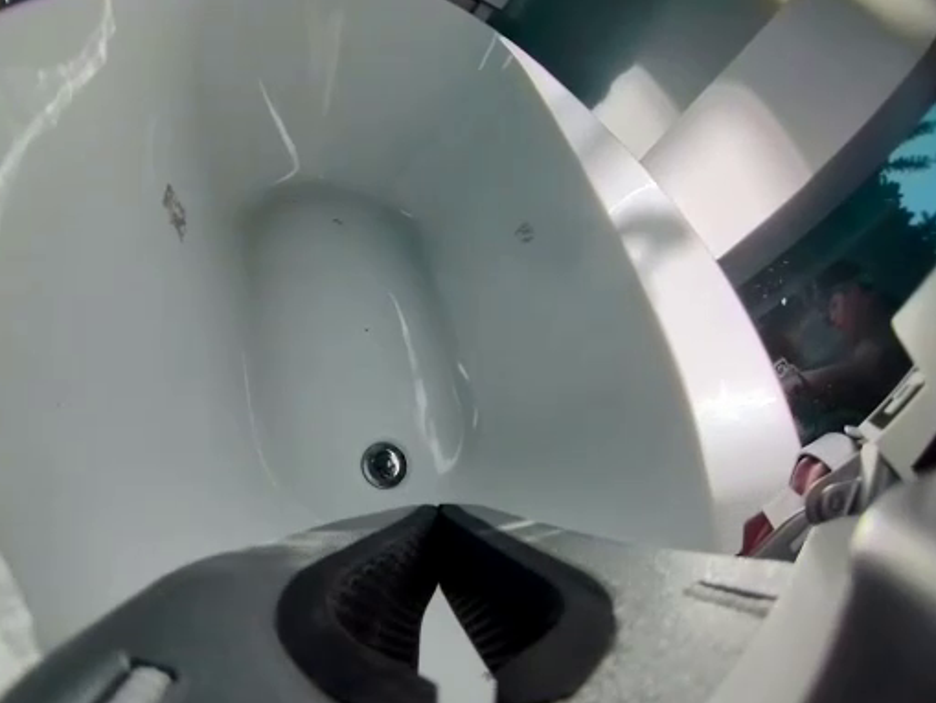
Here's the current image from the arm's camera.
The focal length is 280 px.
Query: How broad is the drain?
(A) 32.2 cm (B) 14.9 cm (C) 70.0 cm (D) 6.8 cm
Result: (D) 6.8 cm
Query: Depth reading at the drain?
(A) 39.8 cm (B) 19.1 cm
Result: (A) 39.8 cm
